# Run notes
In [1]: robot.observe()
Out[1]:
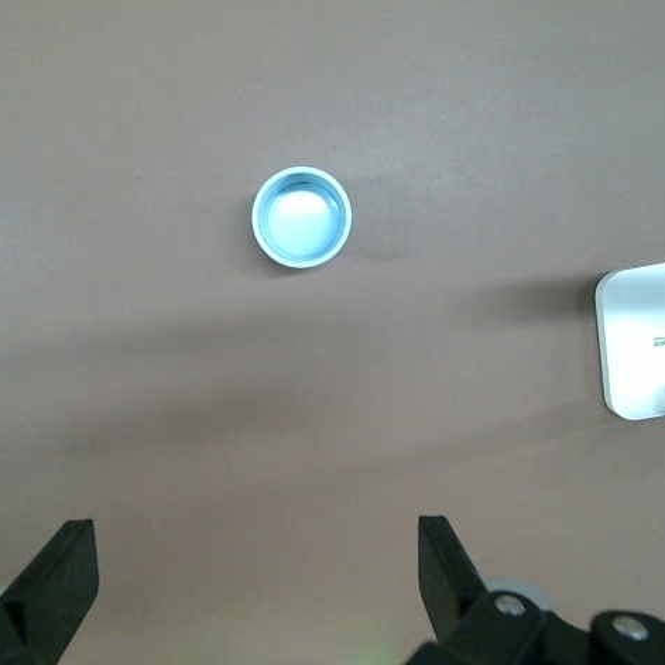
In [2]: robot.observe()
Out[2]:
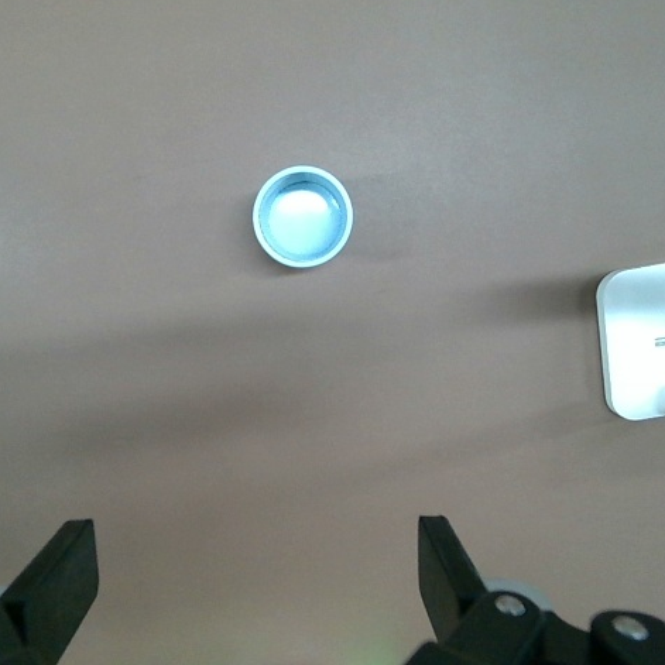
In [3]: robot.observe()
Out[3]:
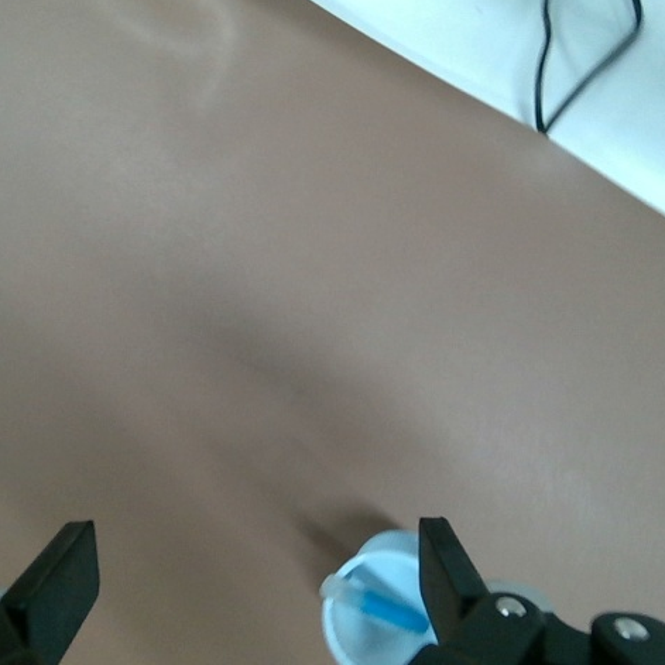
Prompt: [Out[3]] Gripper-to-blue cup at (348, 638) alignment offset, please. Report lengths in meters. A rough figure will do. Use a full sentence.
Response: The alignment correction needed for the blue cup at (348, 638) in the gripper frame is 0.05 m right and 0.19 m down.

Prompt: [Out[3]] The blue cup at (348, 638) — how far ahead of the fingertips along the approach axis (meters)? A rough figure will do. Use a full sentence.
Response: Measured along the approach axis, the fingertips are short of the blue cup at (348, 638) by 0.21 m.

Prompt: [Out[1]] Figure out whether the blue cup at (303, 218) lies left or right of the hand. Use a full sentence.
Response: Horizontally, the blue cup at (303, 218) is offset from the gripper to the right.

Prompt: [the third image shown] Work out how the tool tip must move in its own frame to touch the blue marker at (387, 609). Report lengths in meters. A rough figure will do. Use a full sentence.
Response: For the jaws to reach the blue marker at (387, 609), they need to travel 0.08 m right, 0.17 m down and 0.22 m forward.

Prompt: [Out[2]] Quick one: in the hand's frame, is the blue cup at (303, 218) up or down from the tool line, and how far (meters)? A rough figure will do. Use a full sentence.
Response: In the end effector frame, the vertical misalignment between the approach axis and the blue cup at (303, 218) is 0.13 m up.

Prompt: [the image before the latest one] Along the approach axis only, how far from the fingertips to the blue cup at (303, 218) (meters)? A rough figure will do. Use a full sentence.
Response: The forward distance from the fingertips along the approach axis to the blue cup at (303, 218) is 0.42 m.

